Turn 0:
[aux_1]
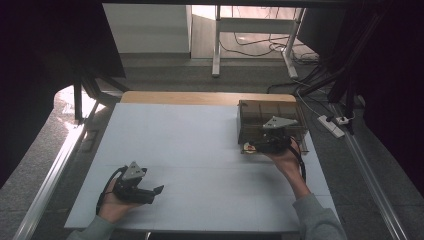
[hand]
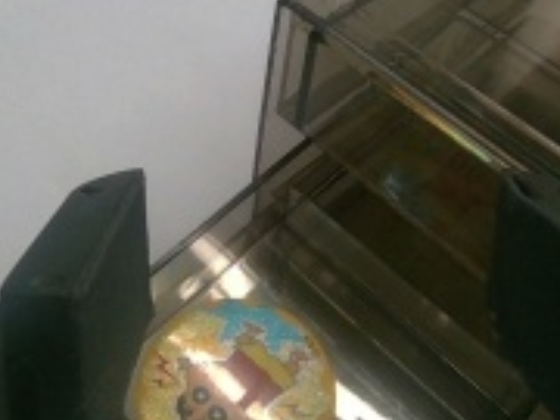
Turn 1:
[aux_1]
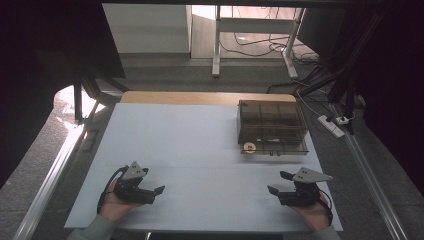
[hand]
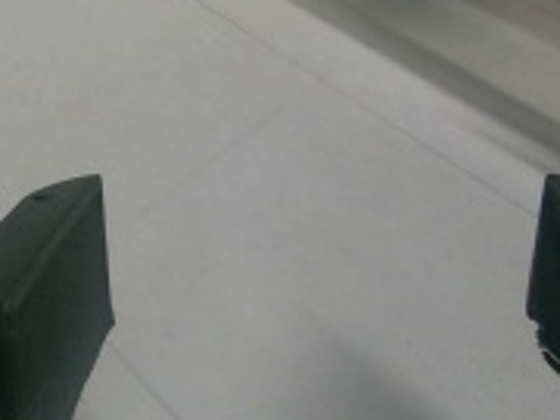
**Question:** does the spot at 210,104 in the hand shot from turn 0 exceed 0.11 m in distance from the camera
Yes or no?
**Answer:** Yes.

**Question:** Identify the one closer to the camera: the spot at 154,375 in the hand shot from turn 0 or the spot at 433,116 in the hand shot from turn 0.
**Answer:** The spot at 433,116 in the hand shot from turn 0.

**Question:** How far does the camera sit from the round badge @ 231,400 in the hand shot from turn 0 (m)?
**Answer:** 0.148 m.

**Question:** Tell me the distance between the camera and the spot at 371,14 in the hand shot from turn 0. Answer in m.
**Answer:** 0.130 m.

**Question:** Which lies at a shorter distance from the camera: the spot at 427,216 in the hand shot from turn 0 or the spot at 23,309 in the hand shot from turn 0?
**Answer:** The spot at 23,309 in the hand shot from turn 0.

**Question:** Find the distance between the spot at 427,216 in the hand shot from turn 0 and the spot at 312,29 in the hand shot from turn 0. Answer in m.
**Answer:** 0.044 m.

